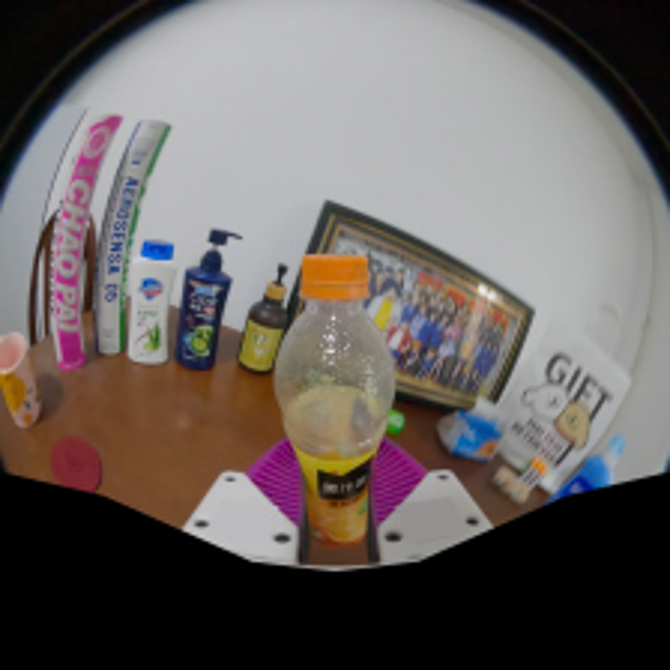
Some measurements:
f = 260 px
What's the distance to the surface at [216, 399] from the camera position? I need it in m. 0.384 m from the camera.
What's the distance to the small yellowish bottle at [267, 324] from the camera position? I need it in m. 0.447 m from the camera.
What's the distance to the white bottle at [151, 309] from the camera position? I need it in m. 0.337 m from the camera.
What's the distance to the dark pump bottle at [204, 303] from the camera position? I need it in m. 0.372 m from the camera.
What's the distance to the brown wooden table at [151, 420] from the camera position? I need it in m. 0.280 m from the camera.
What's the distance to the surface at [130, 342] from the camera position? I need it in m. 0.346 m from the camera.
